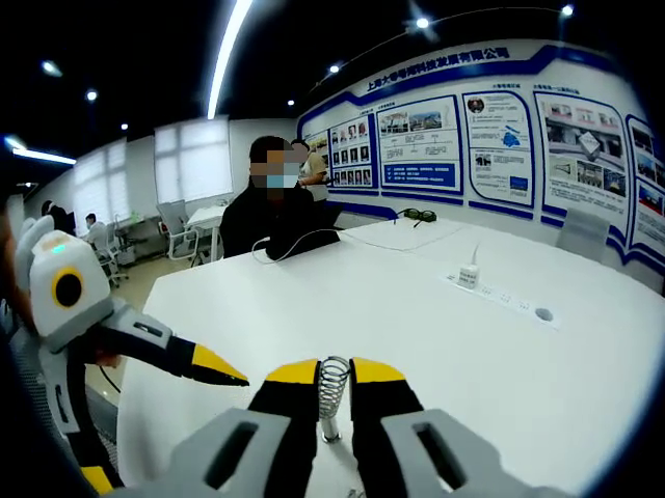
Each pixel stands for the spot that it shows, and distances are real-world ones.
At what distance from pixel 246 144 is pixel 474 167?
13.718 feet

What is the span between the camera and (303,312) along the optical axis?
333 mm

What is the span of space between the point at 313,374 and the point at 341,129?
367.4cm

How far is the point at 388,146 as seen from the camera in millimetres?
2492

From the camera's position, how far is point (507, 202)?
1.491m

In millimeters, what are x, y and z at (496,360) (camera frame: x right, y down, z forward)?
(194, 127, 190)

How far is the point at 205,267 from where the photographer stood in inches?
21.42

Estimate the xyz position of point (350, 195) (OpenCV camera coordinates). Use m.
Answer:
(0.232, -0.992, 3.451)

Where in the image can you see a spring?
(333, 387)

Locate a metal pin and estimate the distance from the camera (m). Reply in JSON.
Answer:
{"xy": [329, 432], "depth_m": 0.129}

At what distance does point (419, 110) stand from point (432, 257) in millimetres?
2270

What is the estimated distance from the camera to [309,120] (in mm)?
3807

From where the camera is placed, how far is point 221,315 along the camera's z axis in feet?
1.066

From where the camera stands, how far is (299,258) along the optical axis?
22.29 inches

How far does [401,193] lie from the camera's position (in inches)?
101.36

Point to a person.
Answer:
(272,213)

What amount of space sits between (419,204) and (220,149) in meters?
3.890

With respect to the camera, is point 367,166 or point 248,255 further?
point 367,166

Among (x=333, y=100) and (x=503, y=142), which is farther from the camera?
(x=333, y=100)

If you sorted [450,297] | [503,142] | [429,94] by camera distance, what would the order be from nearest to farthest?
[450,297] → [503,142] → [429,94]
